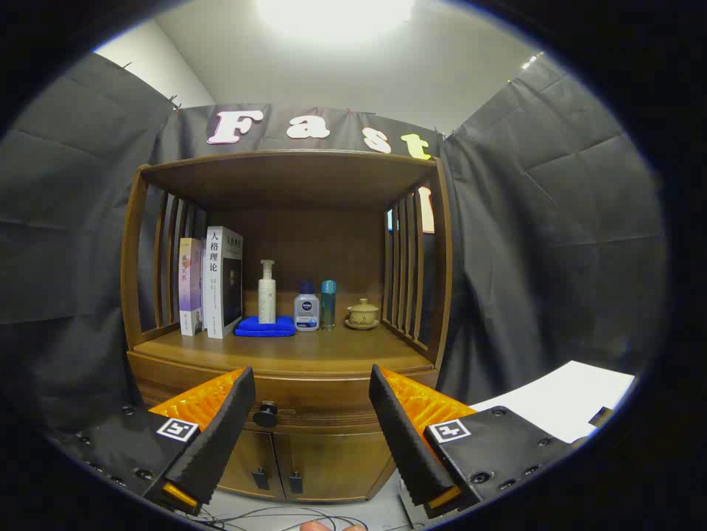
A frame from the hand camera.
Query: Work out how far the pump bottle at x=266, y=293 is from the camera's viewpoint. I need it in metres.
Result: Approximately 0.527 m
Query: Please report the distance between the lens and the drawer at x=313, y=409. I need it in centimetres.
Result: Approximately 28.1 cm
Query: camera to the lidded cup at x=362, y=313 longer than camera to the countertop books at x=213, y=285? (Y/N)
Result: Y
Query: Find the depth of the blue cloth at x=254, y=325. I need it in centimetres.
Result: Approximately 46.5 cm
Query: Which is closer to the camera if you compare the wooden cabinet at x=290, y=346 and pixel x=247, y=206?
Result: The wooden cabinet at x=290, y=346
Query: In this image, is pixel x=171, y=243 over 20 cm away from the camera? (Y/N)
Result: Y
